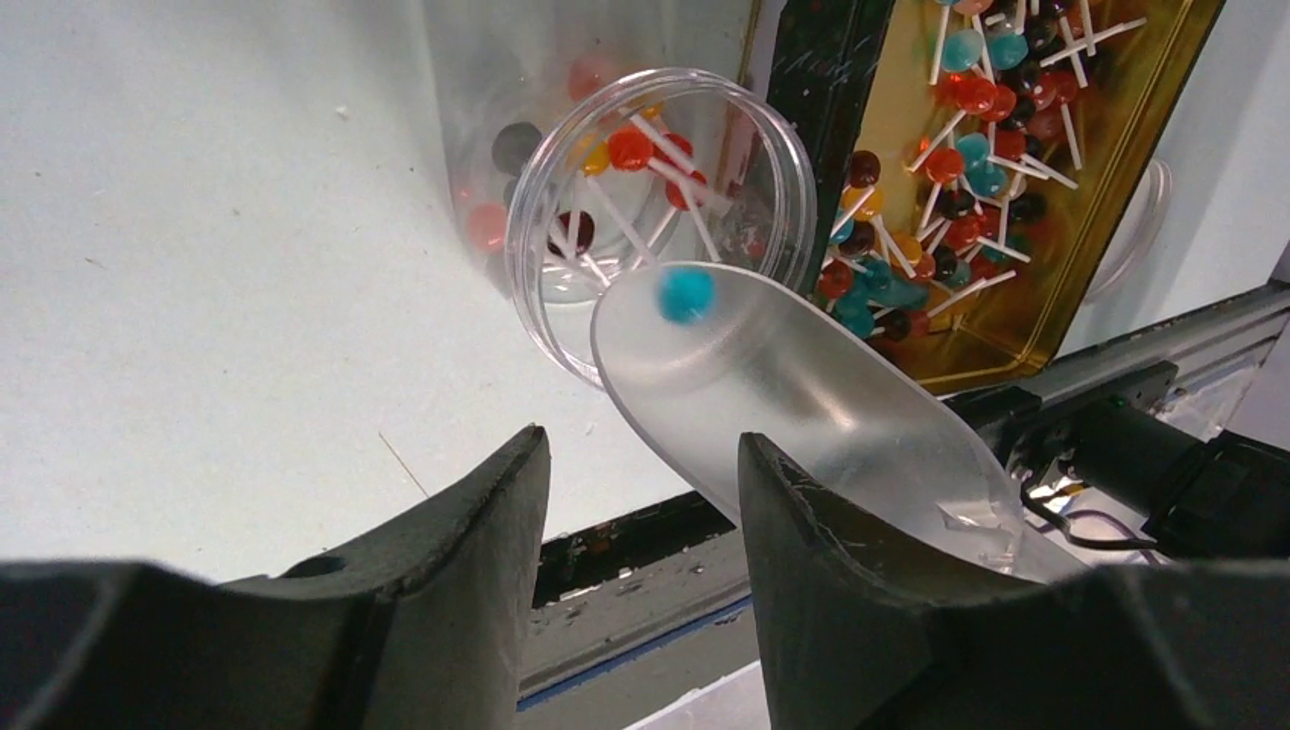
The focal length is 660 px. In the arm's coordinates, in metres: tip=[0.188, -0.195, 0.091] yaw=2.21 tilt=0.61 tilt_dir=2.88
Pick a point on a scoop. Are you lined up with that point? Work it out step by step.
Scoop: pixel (759, 368)
Spot straight below the gripper: (519, 311)
Error right in the image ≈ 0.038 m
Error up in the image ≈ 0.006 m (measured parallel to the ground, though from here the point appears below the landing spot)
Image right, in the arm's axes = (cos(yaw), sin(yaw)) = (cos(2.21), sin(2.21)) = (-0.597, 0.803)
Image up, in the arm's axes = (-sin(yaw), cos(yaw)) = (-0.803, -0.597)
Move = error right × image right + error up × image up = 0.038 × (-0.597, 0.803) + 0.006 × (-0.803, -0.597) = (-0.028, 0.027) m
New position = tip + move = (0.188, -0.195) + (-0.028, 0.027) = (0.160, -0.168) m
Length of the move = √((-0.028)² + 0.027²) = 0.039 m
Lined up (within 0.02 m)? 0.039 ≥ 0.02, so no
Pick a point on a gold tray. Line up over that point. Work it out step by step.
Gold tray: pixel (1001, 342)
Spot straight below the gripper: (519, 311)
Error right in the image ≈ 0.233 m
Error up in the image ≈ -0.060 m
Image right, in the arm's axes = (cos(yaw), sin(yaw)) = (cos(2.21), sin(2.21)) = (-0.597, 0.803)
Image up, in the arm's axes = (-sin(yaw), cos(yaw)) = (-0.803, -0.597)
Move = error right × image right + error up × image up = 0.233 × (-0.597, 0.803) + (-0.060) × (-0.803, -0.597) = (-0.091, 0.223) m
New position = tip + move = (0.188, -0.195) + (-0.091, 0.223) = (0.097, 0.028) m
Length of the move = √((-0.091)² + 0.223²) = 0.241 m
Lined up to begin with (within 0.02 m)? 0.241 ≥ 0.02, so no
